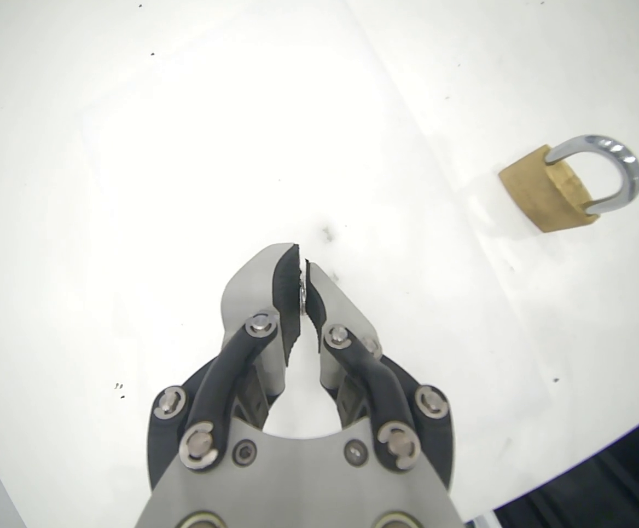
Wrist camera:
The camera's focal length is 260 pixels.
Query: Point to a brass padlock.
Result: (x=544, y=195)
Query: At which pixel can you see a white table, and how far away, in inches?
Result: (x=141, y=141), 7 inches
